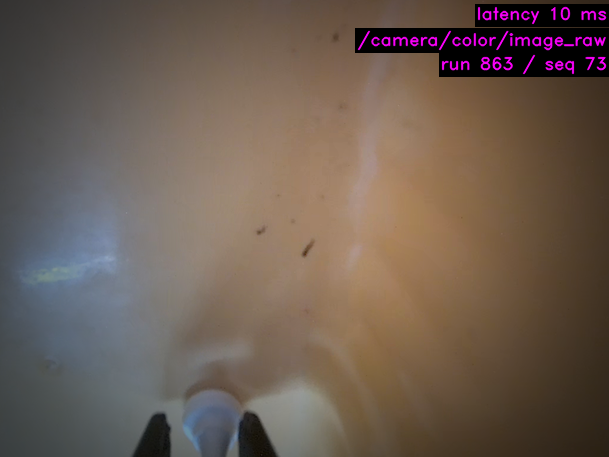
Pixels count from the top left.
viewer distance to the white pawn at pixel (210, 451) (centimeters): 9.2
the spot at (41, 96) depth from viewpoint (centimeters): 6.3
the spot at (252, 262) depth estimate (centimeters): 8.8
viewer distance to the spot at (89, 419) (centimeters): 10.2
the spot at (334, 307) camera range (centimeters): 9.7
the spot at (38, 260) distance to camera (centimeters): 7.8
